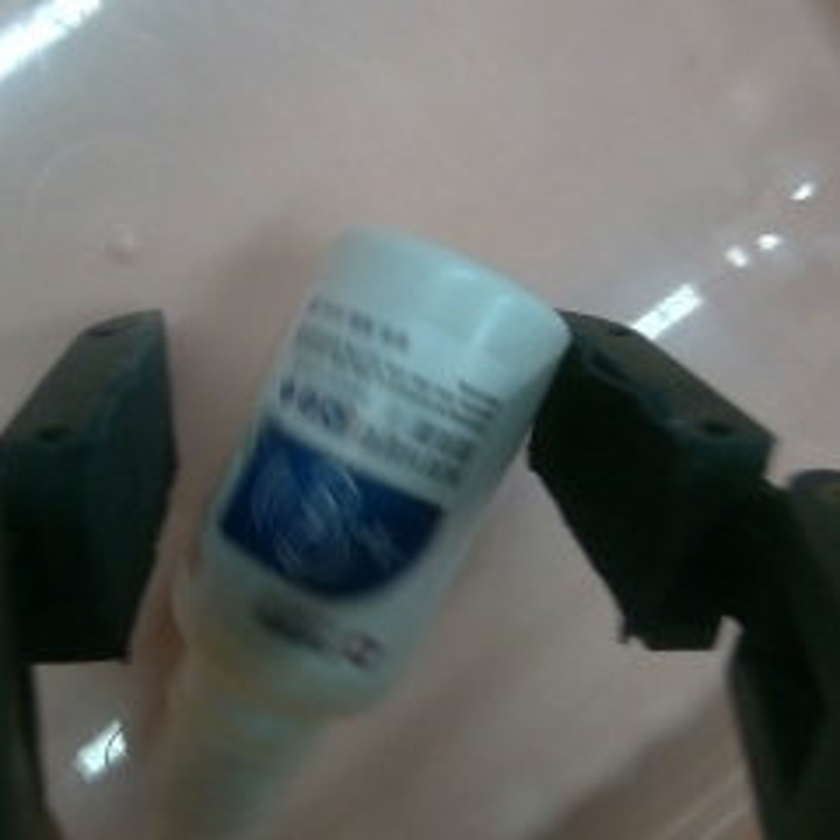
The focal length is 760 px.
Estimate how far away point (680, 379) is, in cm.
7.8
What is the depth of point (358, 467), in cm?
8.4
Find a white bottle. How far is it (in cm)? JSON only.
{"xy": [411, 376], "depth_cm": 8.2}
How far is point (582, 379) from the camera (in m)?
0.083
